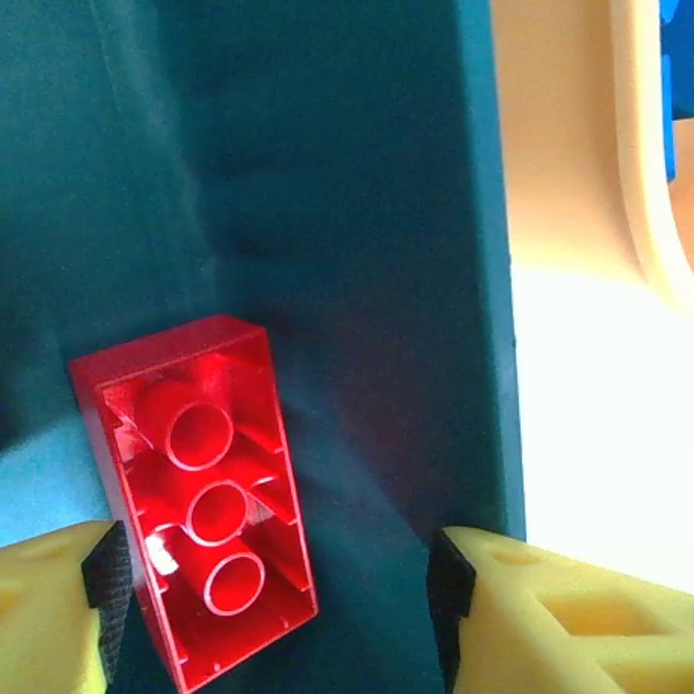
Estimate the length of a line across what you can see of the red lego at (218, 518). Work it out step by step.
Real span ≈ 6.6 cm
Endpoints: (162, 331), (259, 651)
Span in the image = sqrt((259 - 162)^2 + (651 - 331)^2) = 334 px
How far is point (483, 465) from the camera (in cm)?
8.4
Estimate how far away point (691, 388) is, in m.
0.254
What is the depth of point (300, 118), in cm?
9.1
